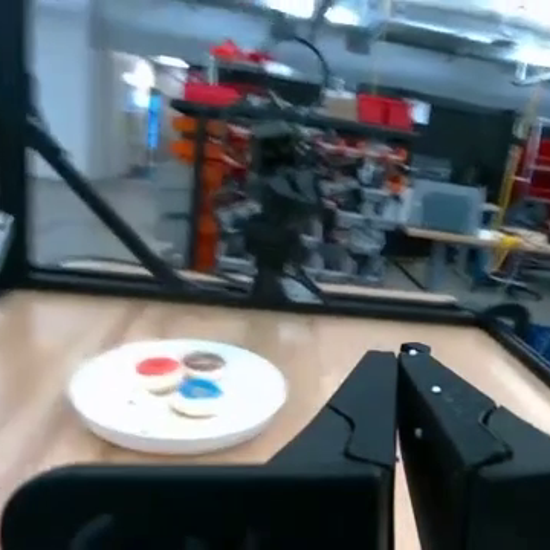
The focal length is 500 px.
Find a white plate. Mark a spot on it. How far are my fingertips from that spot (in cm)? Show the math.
Where the fingertips would meet: pixel (393, 361), depth ~ 10.9 cm
White plate: pixel (181, 425), depth ~ 42.2 cm
Ahead = object depth - fingertip depth = 42.2 - 10.9 = 31.3 cm
Right of the fingertips ~ -15.1 cm
Down from the fingertips ~ 10.9 cm
Distance = sqrt(ahead**2 + right**2 + down**2) = sqrt(31.3**2 + (-15.1)**2 + 10.9**2) = 36.4 cm
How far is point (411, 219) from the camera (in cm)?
242.3
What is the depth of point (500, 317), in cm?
84.9
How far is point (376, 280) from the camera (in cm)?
244.6
